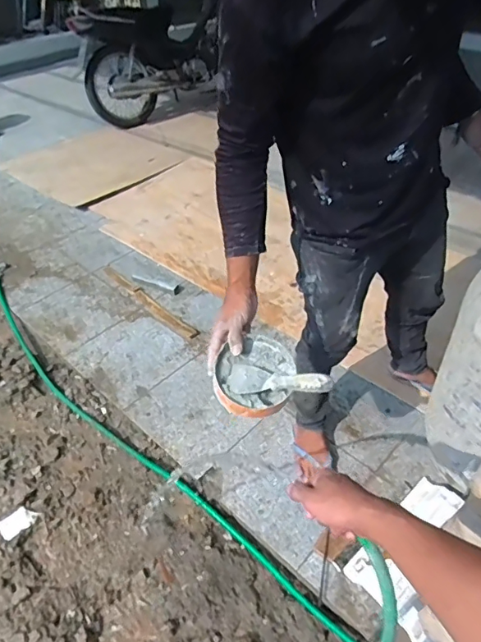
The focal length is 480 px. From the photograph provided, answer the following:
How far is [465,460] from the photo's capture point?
1.23 meters

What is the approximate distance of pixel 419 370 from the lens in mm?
1583

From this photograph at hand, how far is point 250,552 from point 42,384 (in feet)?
3.24

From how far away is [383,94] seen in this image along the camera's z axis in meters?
0.75

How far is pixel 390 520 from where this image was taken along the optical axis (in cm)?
52.8

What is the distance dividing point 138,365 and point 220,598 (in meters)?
0.87

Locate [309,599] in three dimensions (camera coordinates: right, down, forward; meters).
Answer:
(0.184, 0.739, 1.272)

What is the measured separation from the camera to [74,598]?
51.85 inches

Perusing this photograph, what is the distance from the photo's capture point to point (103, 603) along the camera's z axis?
1311 mm

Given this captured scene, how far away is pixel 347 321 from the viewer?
1.11 meters

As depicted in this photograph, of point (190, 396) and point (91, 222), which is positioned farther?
point (91, 222)

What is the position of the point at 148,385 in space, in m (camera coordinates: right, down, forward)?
(-0.338, 0.238, 1.772)

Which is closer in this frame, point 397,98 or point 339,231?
point 397,98

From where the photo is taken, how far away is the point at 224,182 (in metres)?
0.86

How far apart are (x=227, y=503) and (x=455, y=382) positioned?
73.9 centimetres

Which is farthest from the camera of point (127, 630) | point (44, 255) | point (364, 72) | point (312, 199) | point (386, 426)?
point (44, 255)

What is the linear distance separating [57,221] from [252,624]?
7.093 feet

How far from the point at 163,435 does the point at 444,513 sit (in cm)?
89.6

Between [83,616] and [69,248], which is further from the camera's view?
[69,248]

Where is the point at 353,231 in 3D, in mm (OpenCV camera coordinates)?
(218, -172, 926)

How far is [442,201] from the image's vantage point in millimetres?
1044

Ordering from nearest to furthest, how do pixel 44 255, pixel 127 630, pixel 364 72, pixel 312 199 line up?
pixel 364 72, pixel 312 199, pixel 127 630, pixel 44 255

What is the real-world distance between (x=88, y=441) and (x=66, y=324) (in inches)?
22.72
